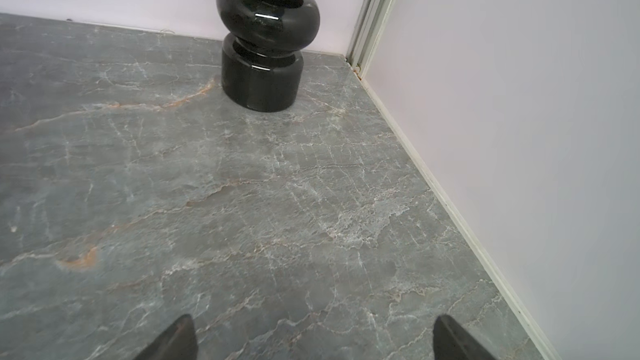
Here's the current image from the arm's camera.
<question>Determine the displacement, expressed in the gripper frame, that brings the fingertips to the black plant pot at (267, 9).
[a] 42 millimeters to the left, then 103 millimeters up, then 222 millimeters forward
[b] 42 millimeters to the left, then 103 millimeters down, then 222 millimeters forward
[c] 42 millimeters to the right, then 103 millimeters up, then 222 millimeters forward
[d] 42 millimeters to the right, then 103 millimeters down, then 222 millimeters forward</question>
<answer>[a] 42 millimeters to the left, then 103 millimeters up, then 222 millimeters forward</answer>
